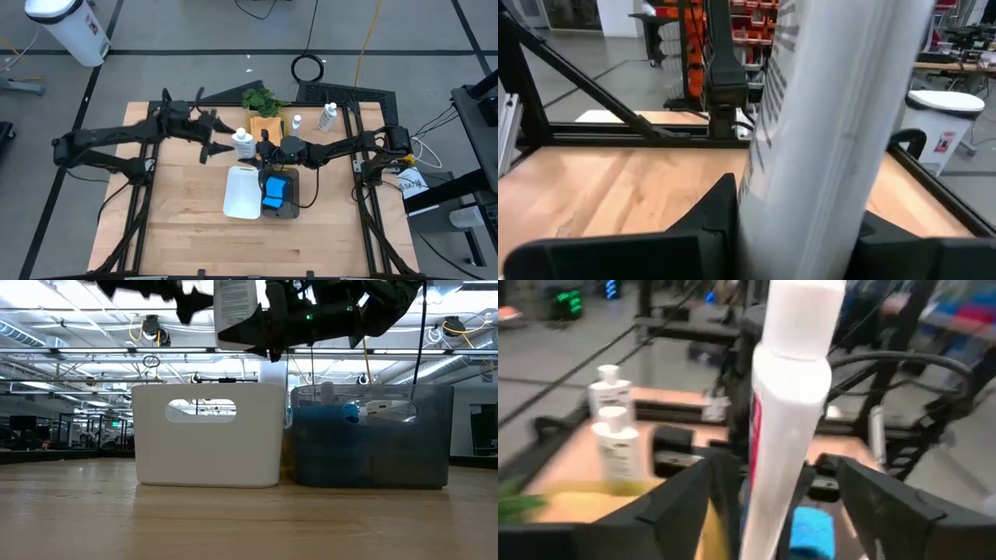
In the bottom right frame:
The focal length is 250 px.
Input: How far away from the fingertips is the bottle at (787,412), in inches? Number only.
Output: 1.1
